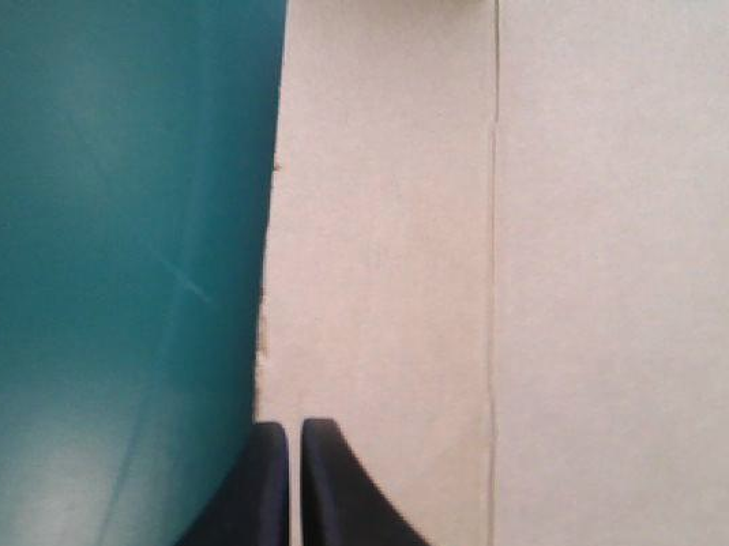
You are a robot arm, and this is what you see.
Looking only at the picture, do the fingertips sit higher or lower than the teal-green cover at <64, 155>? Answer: lower
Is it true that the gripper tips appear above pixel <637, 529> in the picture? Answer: yes
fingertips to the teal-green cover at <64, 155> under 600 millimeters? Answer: yes
